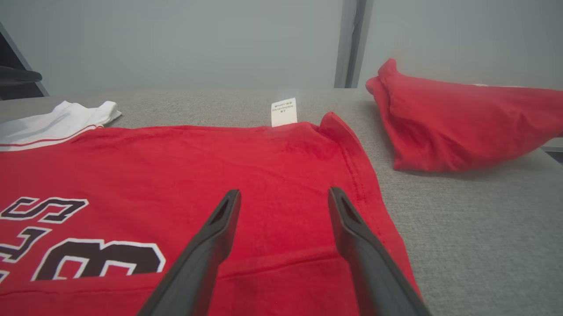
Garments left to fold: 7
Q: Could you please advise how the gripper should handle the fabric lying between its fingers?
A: Pinch a fold or edge of the fabric gently and lift it slowly, so that it doesn't snag or stretch.
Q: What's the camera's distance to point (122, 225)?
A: 14.2 cm
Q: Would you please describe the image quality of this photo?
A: The photo is evenly lit and reasonably clear, though it looks slightly hazy and soft.
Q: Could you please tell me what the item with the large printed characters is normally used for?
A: It looks like a piece of clothing, which is normally worn on the body.
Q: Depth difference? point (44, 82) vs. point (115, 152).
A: 48.4 cm
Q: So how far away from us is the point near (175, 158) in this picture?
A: 19.2 cm
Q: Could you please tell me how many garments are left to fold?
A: 7 garments
